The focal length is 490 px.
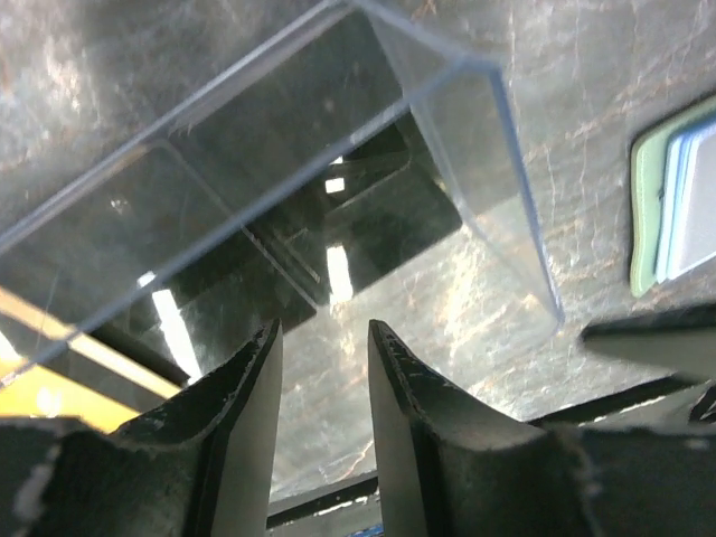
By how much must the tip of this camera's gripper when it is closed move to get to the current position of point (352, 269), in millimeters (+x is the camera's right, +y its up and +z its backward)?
(8, 19, -39)

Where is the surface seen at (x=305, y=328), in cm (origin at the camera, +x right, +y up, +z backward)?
(-2.2, -2.5, -20.2)

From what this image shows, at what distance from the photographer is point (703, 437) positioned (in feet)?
0.112

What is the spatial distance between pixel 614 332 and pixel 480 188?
0.073 m

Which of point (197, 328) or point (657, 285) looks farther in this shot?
point (657, 285)

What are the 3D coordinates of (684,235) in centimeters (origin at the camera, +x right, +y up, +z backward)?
(15.1, 1.5, -23.2)

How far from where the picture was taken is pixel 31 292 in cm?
14.7

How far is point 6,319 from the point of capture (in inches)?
5.91

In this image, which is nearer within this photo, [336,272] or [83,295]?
[83,295]

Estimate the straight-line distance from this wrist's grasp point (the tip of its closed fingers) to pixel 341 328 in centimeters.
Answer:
6.1

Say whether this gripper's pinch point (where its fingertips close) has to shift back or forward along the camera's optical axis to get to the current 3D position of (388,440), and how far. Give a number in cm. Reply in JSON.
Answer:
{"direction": "back", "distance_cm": 5.9}

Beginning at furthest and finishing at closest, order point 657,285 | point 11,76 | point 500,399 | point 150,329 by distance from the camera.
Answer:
point 500,399 → point 657,285 → point 150,329 → point 11,76

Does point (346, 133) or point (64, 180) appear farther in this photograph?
point (346, 133)

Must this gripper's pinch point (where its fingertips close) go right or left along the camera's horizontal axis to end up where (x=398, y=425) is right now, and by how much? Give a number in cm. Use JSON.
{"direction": "right", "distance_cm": 1.7}

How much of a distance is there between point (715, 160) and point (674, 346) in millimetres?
118

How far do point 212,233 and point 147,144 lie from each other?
3.5cm

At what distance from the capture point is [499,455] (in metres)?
0.042

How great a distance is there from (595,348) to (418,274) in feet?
0.258

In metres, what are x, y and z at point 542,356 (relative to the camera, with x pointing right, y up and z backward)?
(0.106, -0.051, -0.285)

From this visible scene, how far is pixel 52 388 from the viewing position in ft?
0.575

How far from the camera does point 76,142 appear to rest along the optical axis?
0.124 m

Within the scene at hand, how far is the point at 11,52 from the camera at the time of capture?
0.107m

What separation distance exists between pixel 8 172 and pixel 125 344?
0.075 m

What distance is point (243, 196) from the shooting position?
0.151m

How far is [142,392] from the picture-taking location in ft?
0.633

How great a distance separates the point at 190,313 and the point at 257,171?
6.1 cm

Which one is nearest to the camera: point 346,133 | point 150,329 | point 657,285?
point 346,133
